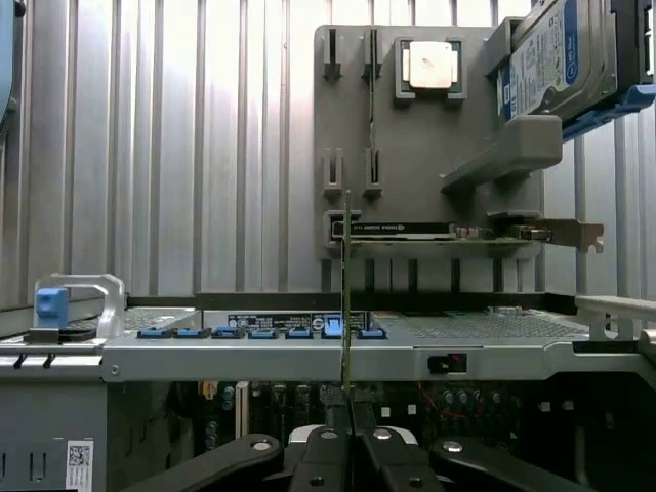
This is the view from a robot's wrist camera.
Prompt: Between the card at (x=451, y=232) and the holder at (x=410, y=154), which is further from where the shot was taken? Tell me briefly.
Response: The holder is the farther one.

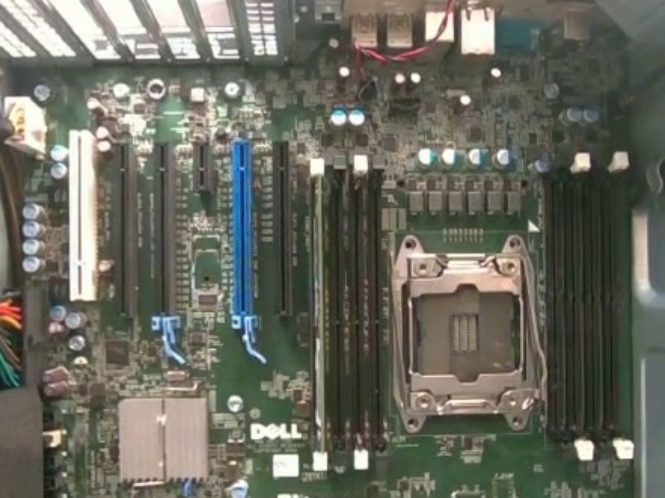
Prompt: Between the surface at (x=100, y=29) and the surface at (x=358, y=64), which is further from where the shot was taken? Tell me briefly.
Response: The surface at (x=358, y=64) is the farther one.

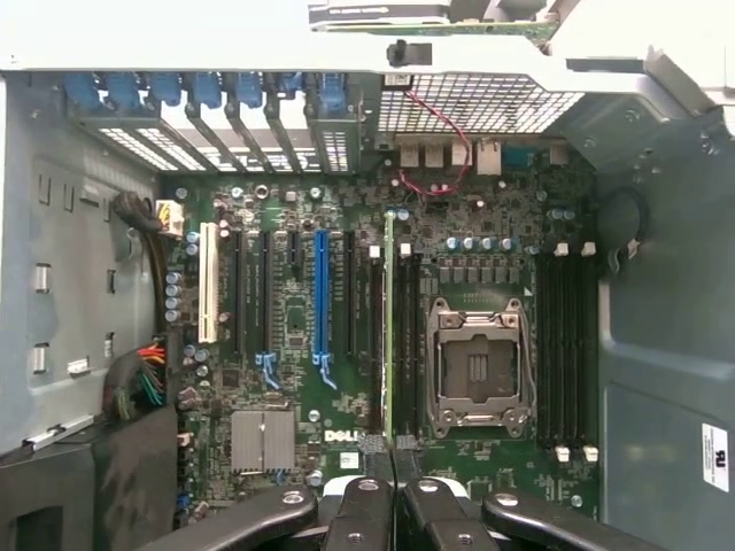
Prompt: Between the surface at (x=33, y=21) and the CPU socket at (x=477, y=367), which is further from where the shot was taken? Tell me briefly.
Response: The CPU socket at (x=477, y=367) is the farther one.

